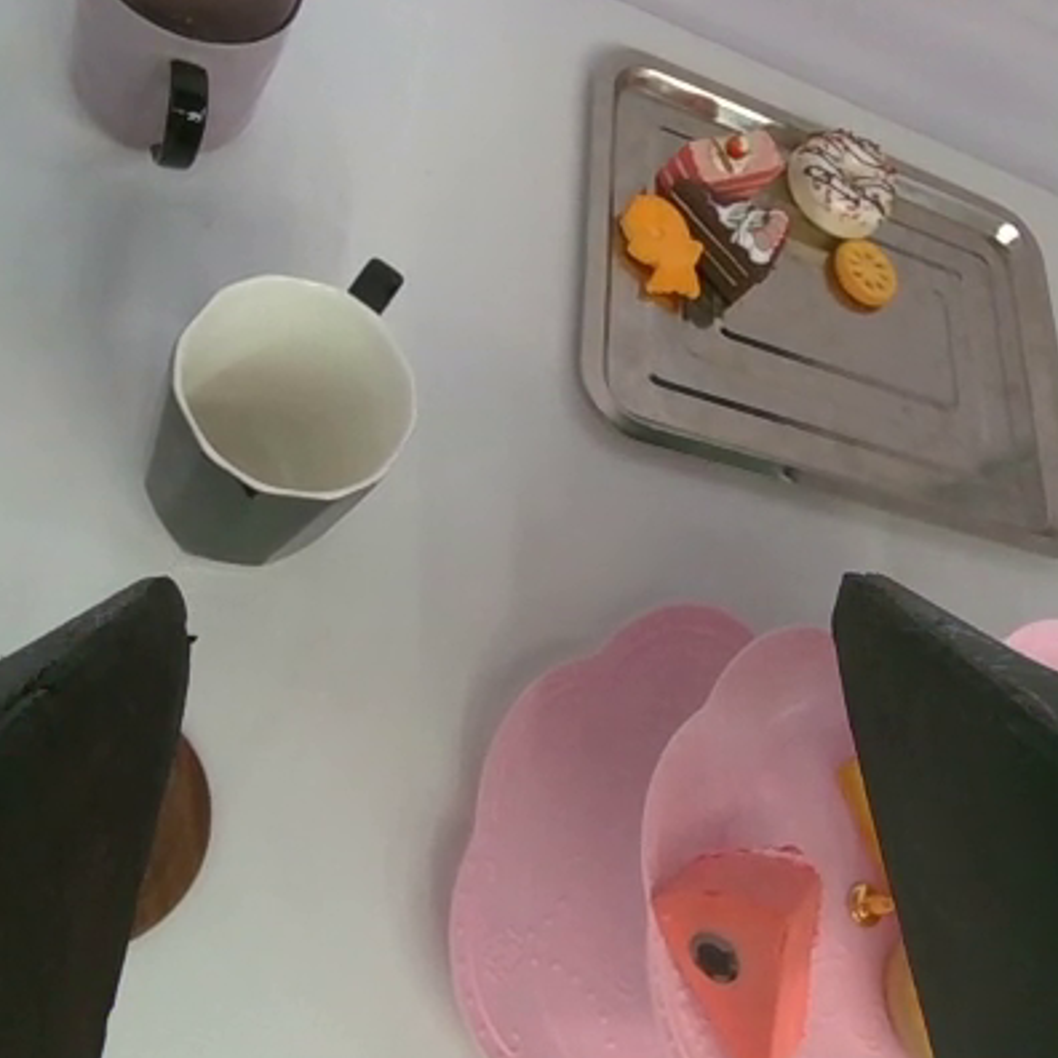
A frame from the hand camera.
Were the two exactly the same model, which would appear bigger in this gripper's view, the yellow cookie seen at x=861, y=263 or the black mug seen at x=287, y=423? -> The black mug.
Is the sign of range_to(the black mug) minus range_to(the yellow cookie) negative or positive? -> Negative.
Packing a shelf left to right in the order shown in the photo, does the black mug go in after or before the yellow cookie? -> Before.
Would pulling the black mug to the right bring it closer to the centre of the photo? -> Yes.
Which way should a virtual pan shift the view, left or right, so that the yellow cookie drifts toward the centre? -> Right.
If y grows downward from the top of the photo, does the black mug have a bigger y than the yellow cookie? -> Yes.
